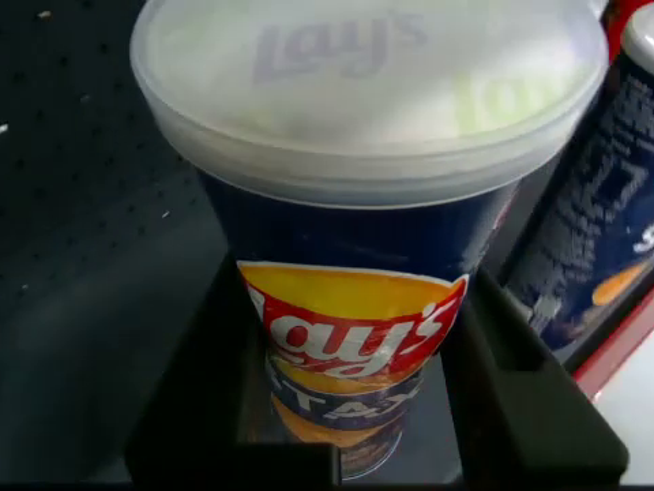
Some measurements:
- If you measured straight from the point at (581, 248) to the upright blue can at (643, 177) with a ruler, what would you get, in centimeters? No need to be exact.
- Roughly 5 centimeters
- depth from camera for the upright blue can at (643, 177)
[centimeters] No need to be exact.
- Roughly 20 centimeters
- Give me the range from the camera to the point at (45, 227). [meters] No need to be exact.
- Roughly 0.32 meters
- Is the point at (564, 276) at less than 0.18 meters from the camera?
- No
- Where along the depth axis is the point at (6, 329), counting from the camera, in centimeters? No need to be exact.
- Roughly 33 centimeters
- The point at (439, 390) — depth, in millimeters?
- Roughly 292 millimeters
